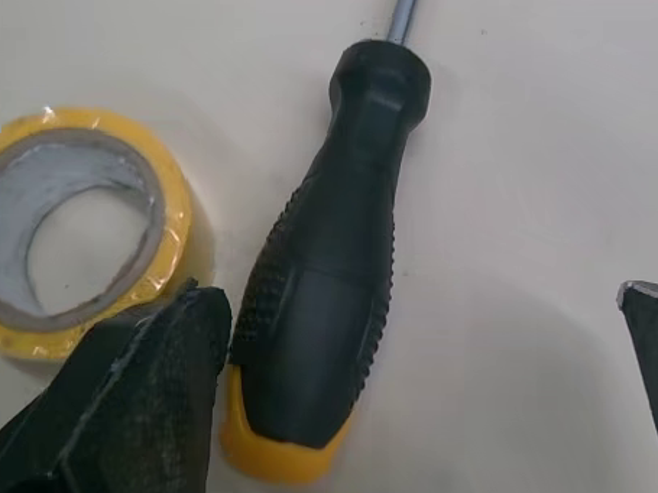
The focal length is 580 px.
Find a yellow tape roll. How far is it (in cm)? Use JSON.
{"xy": [52, 229], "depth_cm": 12.4}
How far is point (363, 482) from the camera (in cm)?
11.0
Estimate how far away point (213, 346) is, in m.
0.086
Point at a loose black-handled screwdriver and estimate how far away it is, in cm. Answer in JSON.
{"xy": [321, 281], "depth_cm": 10.3}
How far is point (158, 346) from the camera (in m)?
0.069
